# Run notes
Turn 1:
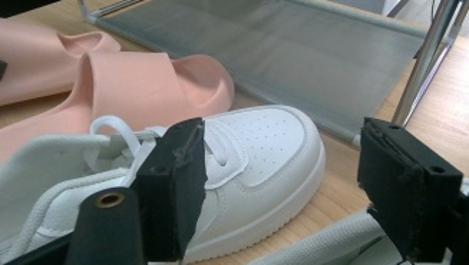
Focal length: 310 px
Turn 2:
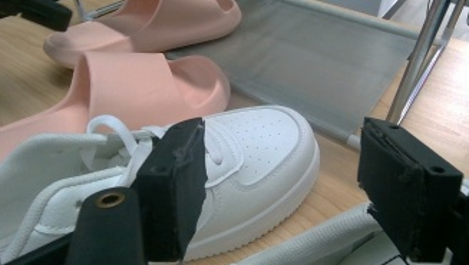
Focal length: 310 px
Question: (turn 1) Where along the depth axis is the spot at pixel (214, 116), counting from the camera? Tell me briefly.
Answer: It's roughly 23.6 cm from the lens.

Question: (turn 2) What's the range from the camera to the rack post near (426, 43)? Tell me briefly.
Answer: Close to 19.5 cm.

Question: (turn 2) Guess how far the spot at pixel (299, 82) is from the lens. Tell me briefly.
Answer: I'd say 36.2 cm.

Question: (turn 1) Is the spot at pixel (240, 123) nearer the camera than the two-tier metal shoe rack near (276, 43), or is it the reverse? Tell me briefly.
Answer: Pretty sure it's the spot at pixel (240, 123).

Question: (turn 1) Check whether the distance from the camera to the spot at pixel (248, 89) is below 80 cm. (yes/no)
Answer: Yes

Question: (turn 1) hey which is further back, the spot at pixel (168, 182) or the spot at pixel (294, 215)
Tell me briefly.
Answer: The spot at pixel (294, 215), it's more distant.

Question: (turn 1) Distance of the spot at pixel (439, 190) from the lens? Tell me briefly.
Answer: Around 6.6 cm.

